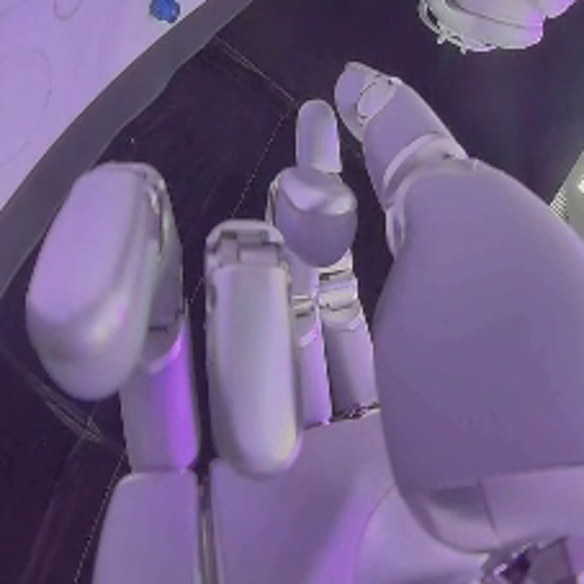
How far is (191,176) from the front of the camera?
0.89 metres

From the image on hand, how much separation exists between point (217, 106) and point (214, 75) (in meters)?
0.10

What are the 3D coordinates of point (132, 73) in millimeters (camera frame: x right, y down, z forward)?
(-159, -153, 290)

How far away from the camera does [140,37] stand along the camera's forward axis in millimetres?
261

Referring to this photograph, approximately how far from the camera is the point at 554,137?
0.94 meters

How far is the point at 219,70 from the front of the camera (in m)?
0.99

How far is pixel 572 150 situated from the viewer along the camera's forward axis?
3.072 ft

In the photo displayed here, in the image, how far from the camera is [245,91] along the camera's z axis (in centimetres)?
100.2

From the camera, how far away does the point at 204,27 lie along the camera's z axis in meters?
0.38

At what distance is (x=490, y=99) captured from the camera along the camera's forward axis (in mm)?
915

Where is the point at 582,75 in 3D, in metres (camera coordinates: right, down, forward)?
(0.977, -0.575, 0.790)

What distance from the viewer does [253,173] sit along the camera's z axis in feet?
3.12

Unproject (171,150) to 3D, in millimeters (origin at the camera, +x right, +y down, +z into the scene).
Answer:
(-334, -285, 886)
